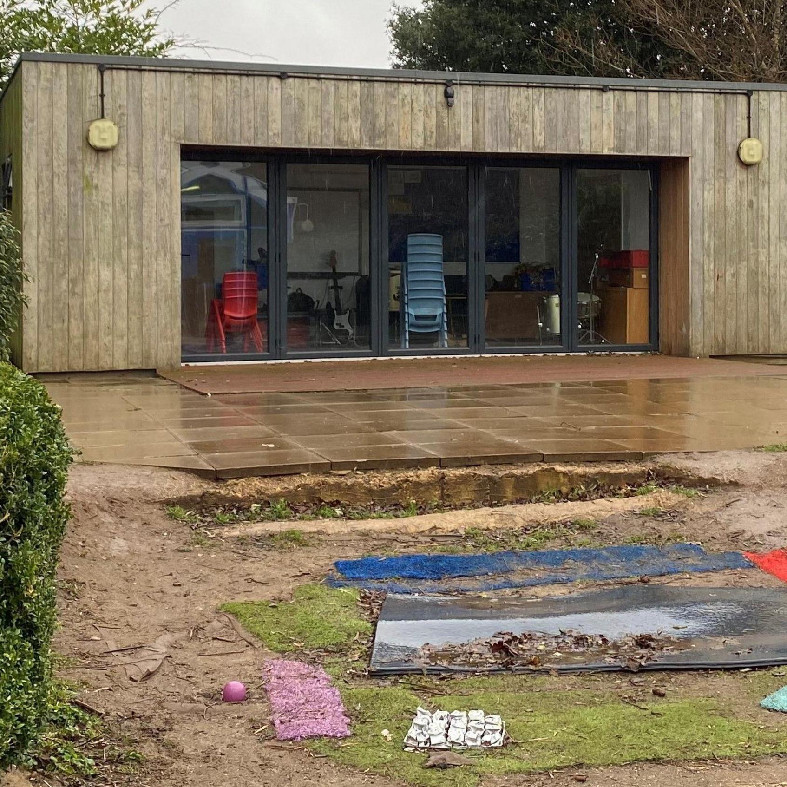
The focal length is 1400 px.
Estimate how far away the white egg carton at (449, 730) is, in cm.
381.2
